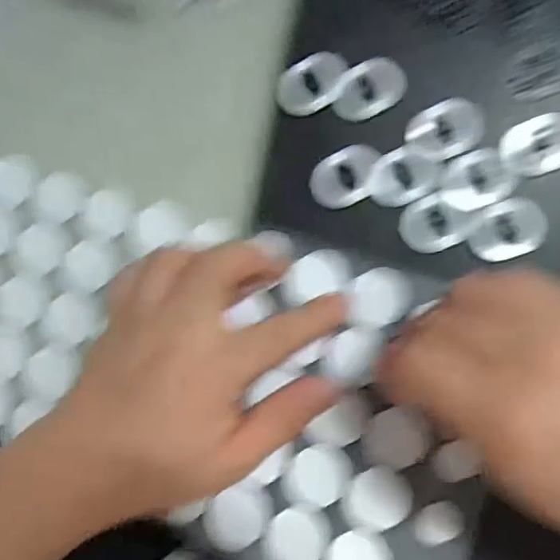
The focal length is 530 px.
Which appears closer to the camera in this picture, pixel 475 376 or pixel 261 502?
pixel 475 376

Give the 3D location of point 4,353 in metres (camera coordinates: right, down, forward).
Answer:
(-0.153, 0.041, 0.296)

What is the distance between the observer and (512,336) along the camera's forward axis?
191 mm

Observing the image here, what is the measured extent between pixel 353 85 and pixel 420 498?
212 mm

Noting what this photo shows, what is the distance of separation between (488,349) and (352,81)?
16.2cm

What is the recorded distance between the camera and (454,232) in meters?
0.270

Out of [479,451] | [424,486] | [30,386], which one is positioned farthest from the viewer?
[30,386]

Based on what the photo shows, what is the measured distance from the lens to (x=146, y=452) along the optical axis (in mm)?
240

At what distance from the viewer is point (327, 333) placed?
267 millimetres

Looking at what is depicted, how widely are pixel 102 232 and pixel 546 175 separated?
0.764 ft

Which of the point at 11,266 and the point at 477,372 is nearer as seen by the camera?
the point at 477,372

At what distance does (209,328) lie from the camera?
9.40 inches

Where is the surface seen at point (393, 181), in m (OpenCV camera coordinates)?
(0.059, -0.051, 0.275)

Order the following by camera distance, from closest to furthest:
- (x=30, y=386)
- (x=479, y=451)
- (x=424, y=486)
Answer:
1. (x=479, y=451)
2. (x=424, y=486)
3. (x=30, y=386)

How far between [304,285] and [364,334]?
0.131 ft

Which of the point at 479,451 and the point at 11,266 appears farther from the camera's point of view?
the point at 11,266

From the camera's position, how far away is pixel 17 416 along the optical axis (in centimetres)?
29.2

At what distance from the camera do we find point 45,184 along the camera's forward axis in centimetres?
30.7

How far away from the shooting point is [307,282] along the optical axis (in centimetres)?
27.6

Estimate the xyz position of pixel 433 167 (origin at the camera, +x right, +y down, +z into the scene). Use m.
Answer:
(0.079, -0.058, 0.272)

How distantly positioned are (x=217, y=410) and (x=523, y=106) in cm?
21.3

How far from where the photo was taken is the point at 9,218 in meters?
0.301

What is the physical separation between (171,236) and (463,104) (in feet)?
0.553
